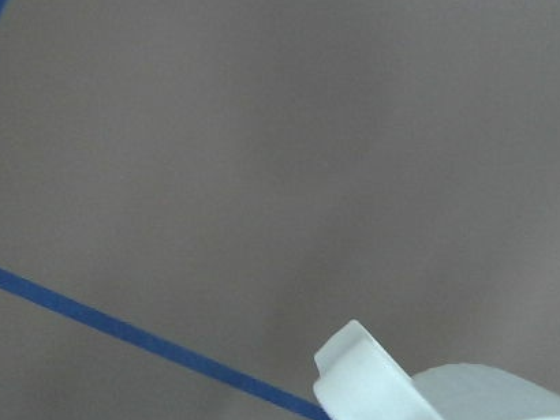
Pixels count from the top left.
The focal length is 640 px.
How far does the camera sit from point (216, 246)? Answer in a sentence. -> The z-distance from the camera to point (216, 246) is 35.5 centimetres.
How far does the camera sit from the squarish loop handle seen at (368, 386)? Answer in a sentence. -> The z-distance from the camera to the squarish loop handle seen at (368, 386) is 16.2 centimetres.
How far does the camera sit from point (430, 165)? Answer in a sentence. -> The z-distance from the camera to point (430, 165) is 36.3 centimetres.
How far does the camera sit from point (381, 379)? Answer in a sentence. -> The z-distance from the camera to point (381, 379) is 16.2 centimetres.
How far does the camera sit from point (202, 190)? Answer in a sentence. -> The z-distance from the camera to point (202, 190) is 34.4 centimetres.
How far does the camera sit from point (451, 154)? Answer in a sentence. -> The z-distance from the camera to point (451, 154) is 36.3 centimetres.
